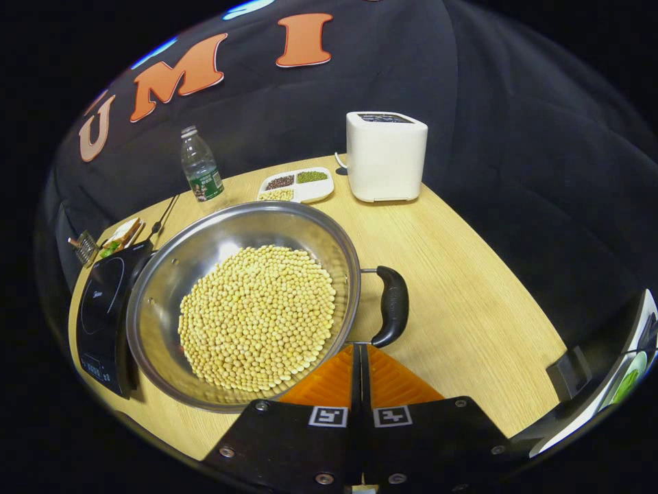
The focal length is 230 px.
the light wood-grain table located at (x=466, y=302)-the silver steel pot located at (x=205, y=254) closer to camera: The light wood-grain table.
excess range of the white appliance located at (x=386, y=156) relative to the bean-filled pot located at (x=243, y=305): 6.8 centimeters.
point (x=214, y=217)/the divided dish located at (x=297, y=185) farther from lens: The divided dish located at (x=297, y=185).
